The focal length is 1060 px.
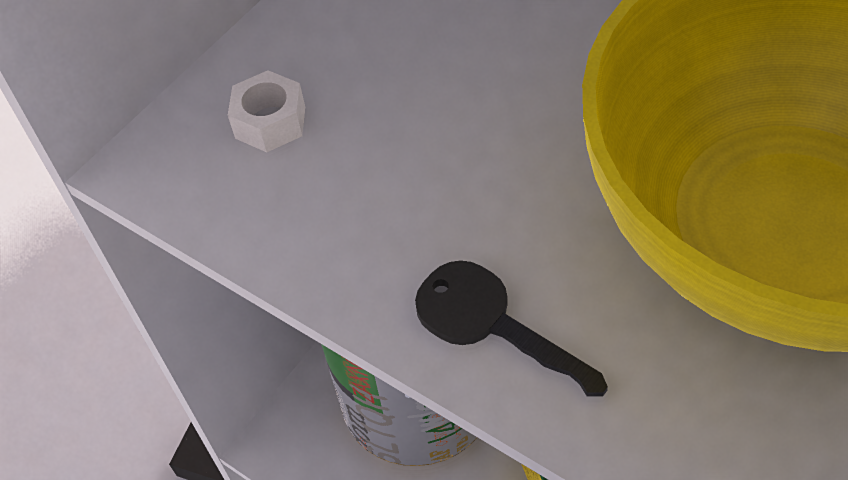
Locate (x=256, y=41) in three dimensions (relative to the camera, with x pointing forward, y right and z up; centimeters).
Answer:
(32.3, -5.1, 6.1)

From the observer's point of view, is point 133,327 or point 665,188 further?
point 133,327

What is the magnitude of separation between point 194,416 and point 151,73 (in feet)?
0.529

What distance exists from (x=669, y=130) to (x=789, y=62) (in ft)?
0.124

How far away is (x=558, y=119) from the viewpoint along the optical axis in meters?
0.296

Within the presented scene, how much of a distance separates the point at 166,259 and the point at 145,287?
1.2cm

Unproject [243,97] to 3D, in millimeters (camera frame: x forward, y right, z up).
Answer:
(297, -51, 40)

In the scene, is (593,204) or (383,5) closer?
(593,204)

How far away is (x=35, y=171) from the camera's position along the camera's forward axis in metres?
0.809

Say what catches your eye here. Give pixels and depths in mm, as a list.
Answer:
- nut [263, 98]: 304 mm

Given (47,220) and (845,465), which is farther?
(47,220)

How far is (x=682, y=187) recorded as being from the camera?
273 millimetres

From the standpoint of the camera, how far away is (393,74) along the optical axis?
31.1 centimetres

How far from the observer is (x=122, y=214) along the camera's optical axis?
0.288m

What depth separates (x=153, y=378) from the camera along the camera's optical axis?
697 mm

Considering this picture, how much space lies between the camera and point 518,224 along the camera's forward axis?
27.6cm

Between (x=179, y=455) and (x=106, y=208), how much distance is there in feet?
1.263

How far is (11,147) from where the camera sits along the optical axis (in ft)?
2.709
